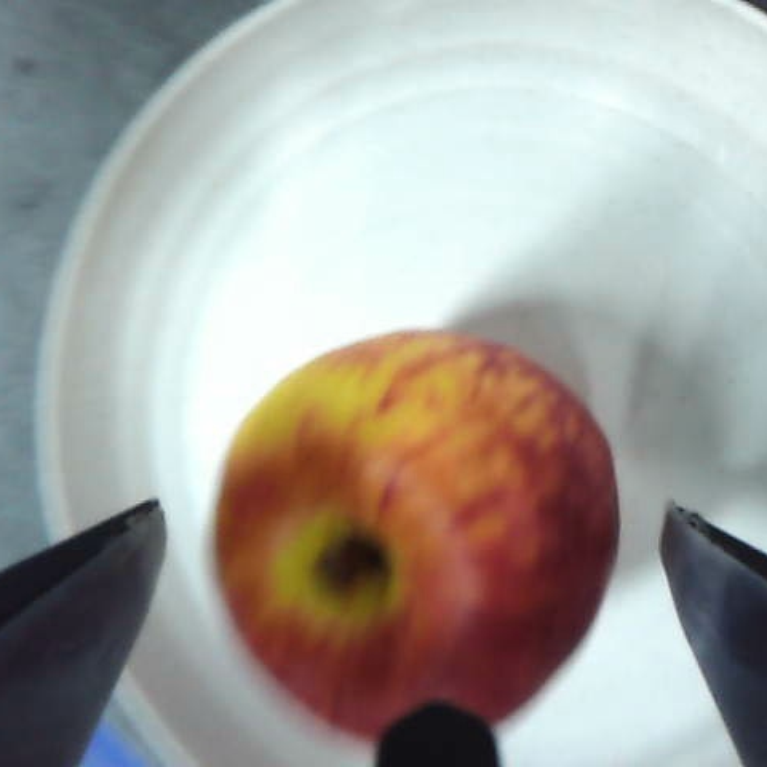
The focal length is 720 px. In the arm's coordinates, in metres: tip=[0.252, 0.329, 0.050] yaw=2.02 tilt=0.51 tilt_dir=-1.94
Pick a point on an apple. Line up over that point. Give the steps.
Apple: pixel (417, 529)
Going straight down, the gripper lands at: (429, 520)
Offset right in the picture ≈ 0.009 m
Offset up in the picture ≈ 0.005 m
Picture right, in the arm's axes = (cos(yaw), sin(yaw)) = (cos(2.02), sin(2.02)) = (-0.434, 0.901)
Picture up, in the arm's axes = (-sin(yaw), cos(yaw)) = (-0.901, -0.434)
Move = offset right × picture right + offset up × picture up = 0.009 × (-0.434, 0.901) + 0.005 × (-0.901, -0.434) = (-0.008, 0.006) m
New position = tip + move = (0.252, 0.329) + (-0.008, 0.006) = (0.244, 0.335) m
Length of the move = √((-0.008)² + 0.006²) = 0.010 m
Lined up to begin with (within 0.02 m)? 0.010 < 0.02, so yes
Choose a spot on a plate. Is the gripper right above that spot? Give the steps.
Plate: pixel (387, 192)
Going straight down, the gripper lands at: (429, 520)
Offset right in the picture ≈ -0.022 m
Offset up in the picture ≈ 0.070 m
Picture right, in the arm's axes = (cos(yaw), sin(yaw)) = (cos(2.02), sin(2.02)) = (-0.434, 0.901)
Picture up, in the arm's axes = (-sin(yaw), cos(yaw)) = (-0.901, -0.434)
Move = offset right × picture right + offset up × picture up = -0.022 × (-0.434, 0.901) + 0.070 × (-0.901, -0.434) = (-0.054, -0.050) m
New position = tip + move = (0.252, 0.329) + (-0.054, -0.050) = (0.198, 0.279) m
Length of the move = √((-0.054)² + (-0.050)²) = 0.074 m
Lined up (within 0.02 m)? 0.074 ≥ 0.02, so no
